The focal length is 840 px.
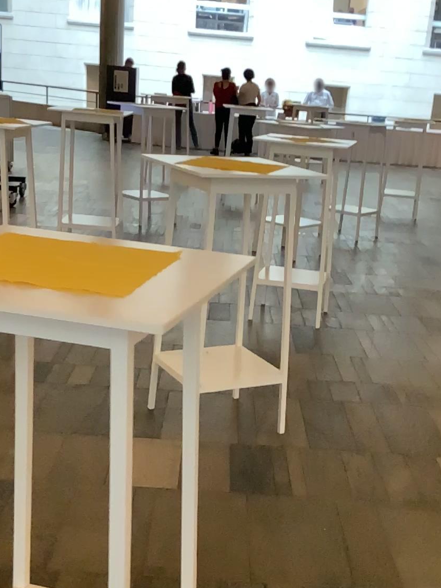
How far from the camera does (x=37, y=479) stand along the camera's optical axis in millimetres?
3099

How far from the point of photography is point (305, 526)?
9.85 ft

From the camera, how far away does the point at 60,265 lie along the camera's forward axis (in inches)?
62.3

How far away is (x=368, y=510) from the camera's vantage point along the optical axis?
315cm

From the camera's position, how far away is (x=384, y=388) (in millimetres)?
4440

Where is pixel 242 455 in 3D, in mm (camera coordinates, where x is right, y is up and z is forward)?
(92, -683, 3516)

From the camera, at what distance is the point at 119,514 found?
1.52 metres

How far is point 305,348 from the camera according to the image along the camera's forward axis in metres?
4.95

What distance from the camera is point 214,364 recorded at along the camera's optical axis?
3863mm

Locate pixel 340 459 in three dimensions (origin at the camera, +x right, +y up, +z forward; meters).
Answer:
(0.52, -0.72, 3.58)

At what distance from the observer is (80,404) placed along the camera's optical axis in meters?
4.07

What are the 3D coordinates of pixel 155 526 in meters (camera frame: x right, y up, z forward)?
(-0.23, -0.80, 2.86)
